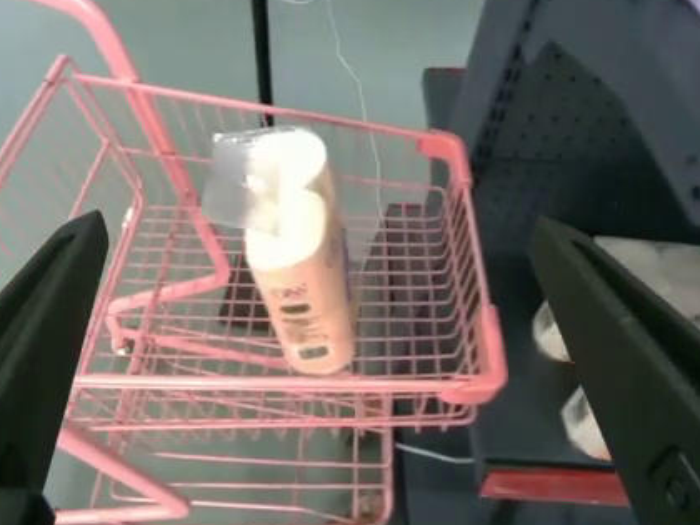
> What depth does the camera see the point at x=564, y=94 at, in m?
0.587 metres
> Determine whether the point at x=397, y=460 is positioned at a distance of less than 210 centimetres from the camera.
yes
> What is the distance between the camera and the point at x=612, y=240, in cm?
60.6 centimetres
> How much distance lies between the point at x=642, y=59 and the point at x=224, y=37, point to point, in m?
1.861 metres
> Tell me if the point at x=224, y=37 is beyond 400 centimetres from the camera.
no
